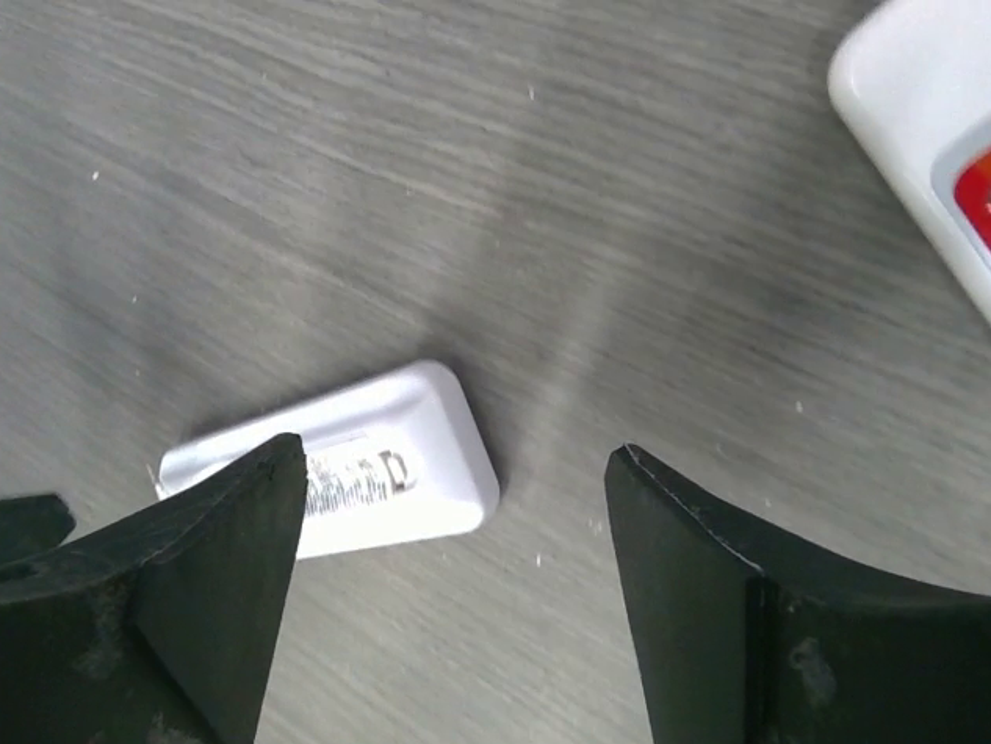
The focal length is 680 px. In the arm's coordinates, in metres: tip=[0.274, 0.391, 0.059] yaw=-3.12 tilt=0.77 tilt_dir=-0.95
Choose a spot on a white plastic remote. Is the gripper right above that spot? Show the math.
White plastic remote: pixel (979, 85)
Where the gripper would land: (533, 402)
Error right in the image ≈ 0.087 m
Error up in the image ≈ 0.074 m
Image right, in the arm's axes = (cos(yaw), sin(yaw)) = (cos(-3.12), sin(-3.12)) = (-1.000, -0.022)
Image up, in the arm's axes = (-sin(yaw), cos(yaw)) = (0.022, -1.000)
Move = error right × image right + error up × image up = 0.087 × (-1.000, -0.022) + 0.074 × (0.022, -1.000) = (-0.085, -0.076) m
Target = tip + move = (0.274, 0.391) + (-0.085, -0.076) = (0.189, 0.315) m
Distance to move = √((-0.085)² + (-0.076)²) = 0.114 m
Lined up (within 0.02 m)? 0.114 ≥ 0.02, so no
